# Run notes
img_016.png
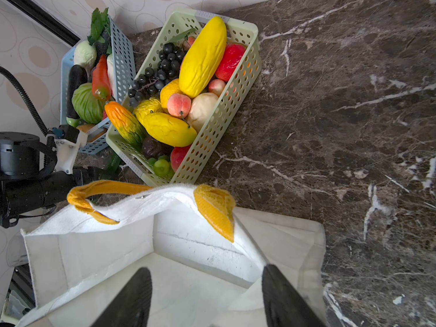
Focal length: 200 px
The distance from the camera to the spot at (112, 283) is 28.0cm.
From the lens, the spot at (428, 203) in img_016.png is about 25.4cm away.
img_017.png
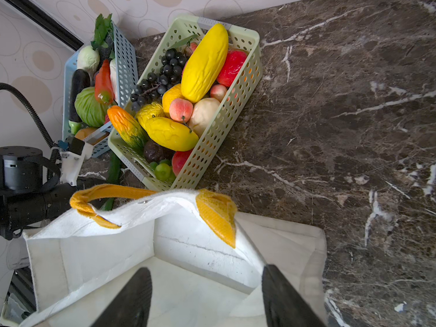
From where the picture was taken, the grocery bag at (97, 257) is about 26.3cm away.
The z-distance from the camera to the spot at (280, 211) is 32.0cm.
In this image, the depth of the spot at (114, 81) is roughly 47.4cm.
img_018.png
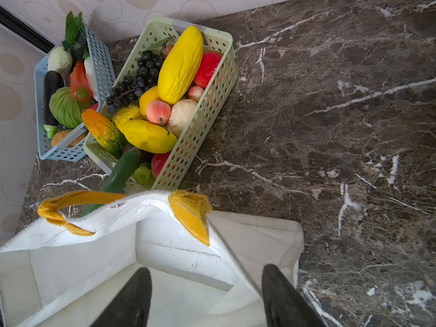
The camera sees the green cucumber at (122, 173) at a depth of 32.0cm.
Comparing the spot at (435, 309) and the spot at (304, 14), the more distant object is the spot at (304, 14).
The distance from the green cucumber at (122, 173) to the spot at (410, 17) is 50.0cm.
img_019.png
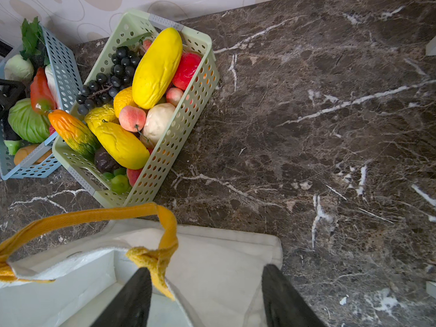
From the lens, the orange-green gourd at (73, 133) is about 33.0cm away.
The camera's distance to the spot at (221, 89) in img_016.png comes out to 36.0cm.
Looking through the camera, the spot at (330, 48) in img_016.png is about 33.7cm away.
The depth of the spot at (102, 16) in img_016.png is 46.4cm.
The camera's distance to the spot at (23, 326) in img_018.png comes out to 18.7cm.
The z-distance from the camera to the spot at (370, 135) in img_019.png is 28.6cm.
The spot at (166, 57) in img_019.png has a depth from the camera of 29.2cm.
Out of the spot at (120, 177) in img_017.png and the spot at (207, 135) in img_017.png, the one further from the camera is the spot at (120, 177) in img_017.png.
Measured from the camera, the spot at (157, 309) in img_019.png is 30.8cm away.
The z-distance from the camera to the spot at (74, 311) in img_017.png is 22.6cm.
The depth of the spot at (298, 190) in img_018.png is 31.2cm.
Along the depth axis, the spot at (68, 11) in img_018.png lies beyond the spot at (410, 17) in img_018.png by 19.4cm.
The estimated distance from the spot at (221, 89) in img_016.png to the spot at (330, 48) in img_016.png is 18.9cm.
